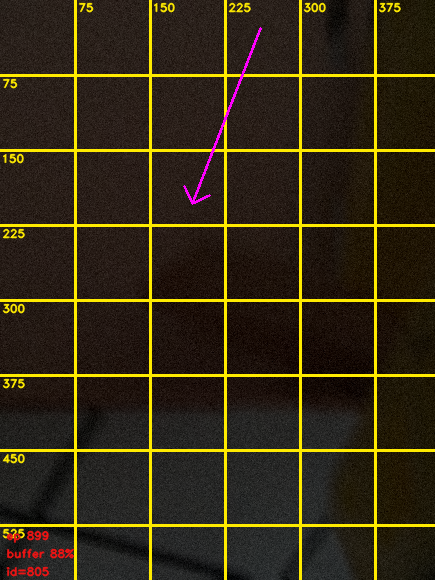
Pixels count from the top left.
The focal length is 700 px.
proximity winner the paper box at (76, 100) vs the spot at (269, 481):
The paper box at (76, 100).
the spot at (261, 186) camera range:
6 inches.
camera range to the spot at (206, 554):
9 inches.
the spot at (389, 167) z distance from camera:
3 inches.
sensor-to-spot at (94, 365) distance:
5 inches.
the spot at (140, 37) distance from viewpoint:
6 inches.
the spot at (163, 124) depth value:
6 inches.
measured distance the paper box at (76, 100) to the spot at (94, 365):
2 inches.
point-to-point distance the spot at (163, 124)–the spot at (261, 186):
1 inch.
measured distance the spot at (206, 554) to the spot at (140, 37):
6 inches.
